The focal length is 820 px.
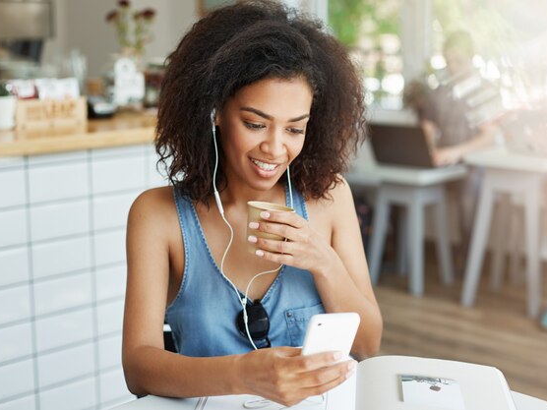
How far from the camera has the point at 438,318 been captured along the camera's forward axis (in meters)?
4.05

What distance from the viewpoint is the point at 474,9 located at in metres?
4.71

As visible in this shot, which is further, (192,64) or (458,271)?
(458,271)

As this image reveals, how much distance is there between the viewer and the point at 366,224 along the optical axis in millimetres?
4742

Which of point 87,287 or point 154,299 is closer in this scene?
point 154,299

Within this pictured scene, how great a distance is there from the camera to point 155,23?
584 centimetres

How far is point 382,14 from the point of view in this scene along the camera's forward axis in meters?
5.26

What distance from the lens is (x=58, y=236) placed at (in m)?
2.60

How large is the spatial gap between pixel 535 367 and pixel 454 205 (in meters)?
1.90

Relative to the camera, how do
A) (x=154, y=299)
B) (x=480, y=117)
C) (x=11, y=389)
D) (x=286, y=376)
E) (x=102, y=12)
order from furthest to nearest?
(x=102, y=12) → (x=480, y=117) → (x=11, y=389) → (x=154, y=299) → (x=286, y=376)

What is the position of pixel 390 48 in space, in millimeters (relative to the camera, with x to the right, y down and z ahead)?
(749, -1005, 5272)

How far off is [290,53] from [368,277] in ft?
1.59

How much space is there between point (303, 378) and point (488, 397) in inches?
11.9

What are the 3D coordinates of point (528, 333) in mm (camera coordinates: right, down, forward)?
(1189, 600, 3816)

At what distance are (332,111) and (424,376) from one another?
552mm

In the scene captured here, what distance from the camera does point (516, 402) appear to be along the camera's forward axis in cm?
126

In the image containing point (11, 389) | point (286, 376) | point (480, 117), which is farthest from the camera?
point (480, 117)

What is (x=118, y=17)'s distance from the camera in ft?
12.0

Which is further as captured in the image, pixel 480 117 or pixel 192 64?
pixel 480 117

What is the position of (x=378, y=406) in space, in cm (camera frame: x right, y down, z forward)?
(15, 29, 117)

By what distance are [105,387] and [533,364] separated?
1794 millimetres

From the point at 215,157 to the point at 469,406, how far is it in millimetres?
655

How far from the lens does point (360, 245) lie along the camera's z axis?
1656 mm
